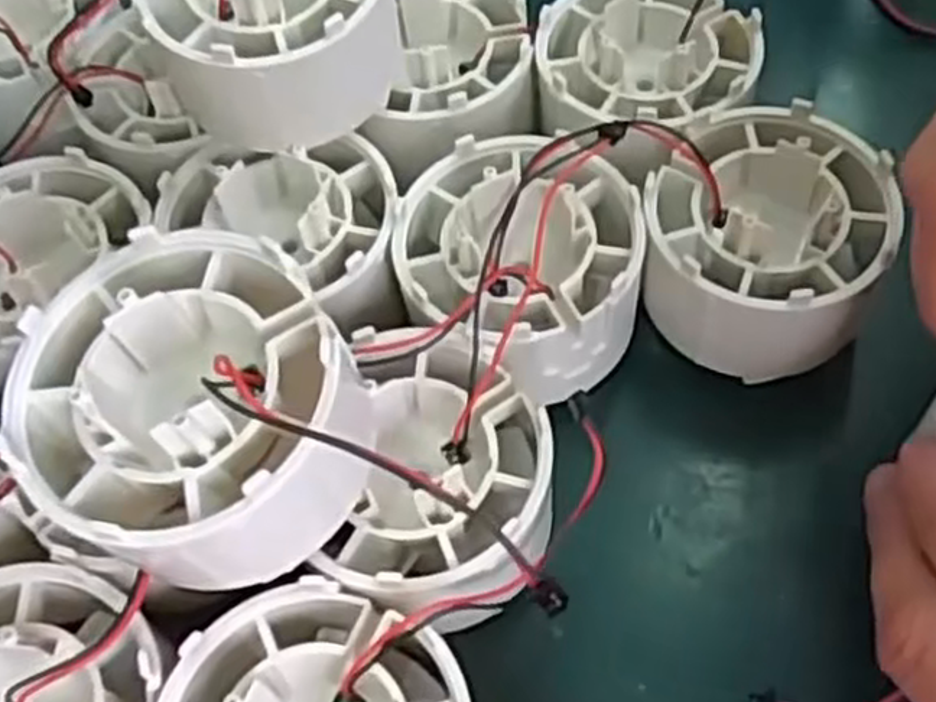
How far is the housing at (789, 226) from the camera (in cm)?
22.8
